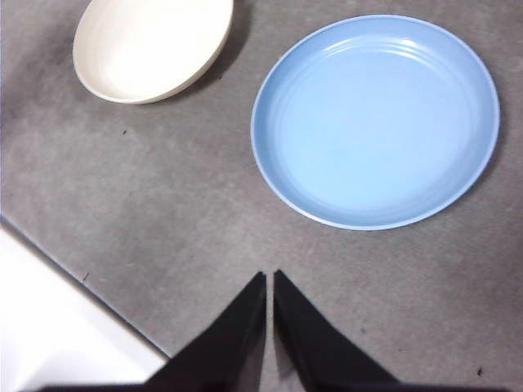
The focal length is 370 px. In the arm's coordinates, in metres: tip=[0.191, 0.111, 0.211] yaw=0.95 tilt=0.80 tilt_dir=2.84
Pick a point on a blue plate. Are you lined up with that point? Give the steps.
Blue plate: pixel (374, 124)
Where the gripper would land if it went straight down: (342, 318)
Error right in the image ≈ 0.041 m
Error up in the image ≈ 0.162 m
Image right, in the arm's axes = (cos(yaw), sin(yaw)) = (cos(0.95), sin(0.95)) = (0.582, 0.813)
Image up, in the arm's axes = (-sin(yaw), cos(yaw)) = (-0.813, 0.582)
Move = error right · image right + error up · image up = 0.041 · (0.582, 0.813) + 0.162 · (-0.813, 0.582) = (-0.108, 0.128) m
Goal = tip + move = (0.191, 0.111) + (-0.108, 0.128) = (0.083, 0.239) m
Distance to move = √((-0.108)² + 0.128²) = 0.167 m
Lined up (within 0.02 m)? 0.167 ≥ 0.02, so no
